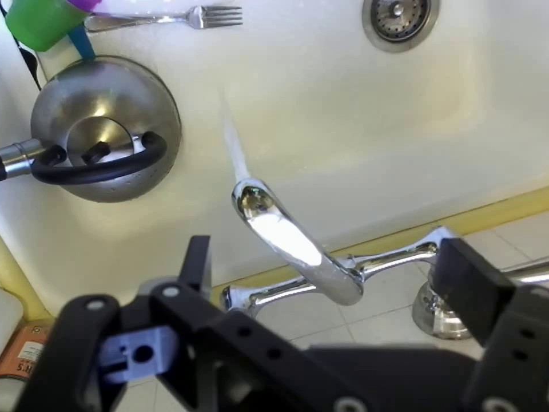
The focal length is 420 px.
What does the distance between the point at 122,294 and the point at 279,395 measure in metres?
0.529

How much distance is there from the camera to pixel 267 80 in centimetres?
61.0

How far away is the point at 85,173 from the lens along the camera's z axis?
1.274ft

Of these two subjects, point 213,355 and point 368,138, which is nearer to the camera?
point 213,355

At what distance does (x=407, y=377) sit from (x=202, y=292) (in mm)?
63

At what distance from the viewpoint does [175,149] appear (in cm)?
55.7

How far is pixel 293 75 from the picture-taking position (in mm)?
614

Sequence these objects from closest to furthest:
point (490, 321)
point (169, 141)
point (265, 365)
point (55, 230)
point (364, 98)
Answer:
point (265, 365)
point (490, 321)
point (169, 141)
point (55, 230)
point (364, 98)

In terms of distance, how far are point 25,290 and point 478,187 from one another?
0.600m

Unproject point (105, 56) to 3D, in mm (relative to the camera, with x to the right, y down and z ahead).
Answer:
(-233, -205, 563)

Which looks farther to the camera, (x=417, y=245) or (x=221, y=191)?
(x=221, y=191)

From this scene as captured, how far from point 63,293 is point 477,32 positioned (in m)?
0.680

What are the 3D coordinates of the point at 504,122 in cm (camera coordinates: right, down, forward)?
(32.6, -12.0, 62.7)

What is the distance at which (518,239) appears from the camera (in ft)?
1.731

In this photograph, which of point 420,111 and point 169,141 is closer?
point 169,141

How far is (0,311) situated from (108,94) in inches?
11.15

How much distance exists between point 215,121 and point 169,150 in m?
0.112

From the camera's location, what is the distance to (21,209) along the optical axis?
0.511 meters

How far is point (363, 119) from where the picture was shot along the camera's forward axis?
2.149ft

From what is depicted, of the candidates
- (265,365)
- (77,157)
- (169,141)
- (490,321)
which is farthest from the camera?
(169,141)

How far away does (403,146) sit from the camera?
67.5 centimetres

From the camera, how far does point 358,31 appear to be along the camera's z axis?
1.982 feet

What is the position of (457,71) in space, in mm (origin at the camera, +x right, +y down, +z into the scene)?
(271, -200, 648)
